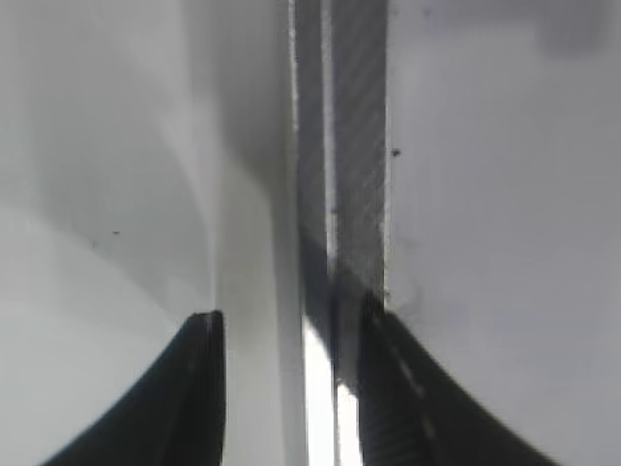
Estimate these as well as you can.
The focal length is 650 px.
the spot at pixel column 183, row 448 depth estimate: 8 centimeters
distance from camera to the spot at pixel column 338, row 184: 12 centimeters
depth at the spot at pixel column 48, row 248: 12 centimeters
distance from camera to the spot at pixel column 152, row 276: 13 centimeters
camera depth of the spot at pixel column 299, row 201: 12 centimeters
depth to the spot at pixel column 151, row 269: 13 centimeters
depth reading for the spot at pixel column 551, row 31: 12 centimeters
